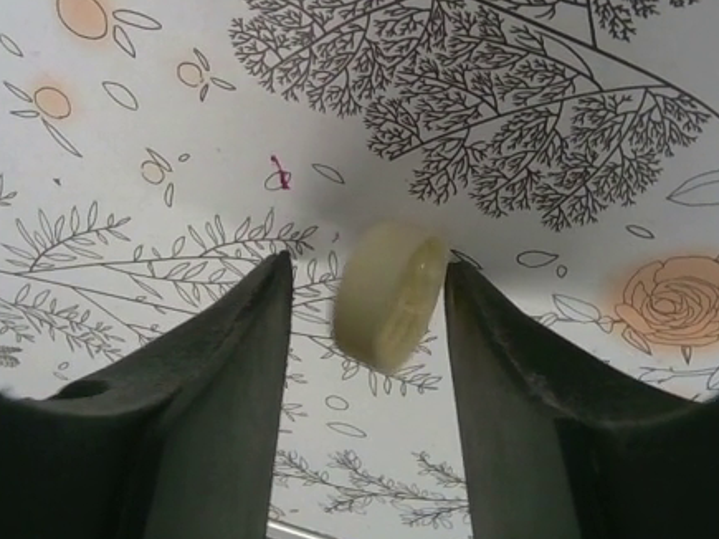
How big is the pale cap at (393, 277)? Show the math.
Physical size ≈ 3.1 cm
Endpoints: (362, 361), (413, 225)
Apparent size = √((413 − 362)² + (361 − 225)²) = 145 px
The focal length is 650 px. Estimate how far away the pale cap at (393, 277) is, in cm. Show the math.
Depth = focal length × physical size ÷ apparent size = 650 × 3.1 ÷ 145 = 13.9 cm
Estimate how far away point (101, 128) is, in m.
0.15
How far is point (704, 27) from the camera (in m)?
0.11
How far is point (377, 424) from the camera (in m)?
0.18
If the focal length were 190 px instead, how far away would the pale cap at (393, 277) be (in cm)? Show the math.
Depth = focal length × physical size ÷ apparent size = 190 × 3.1 ÷ 145 = 4.1 cm
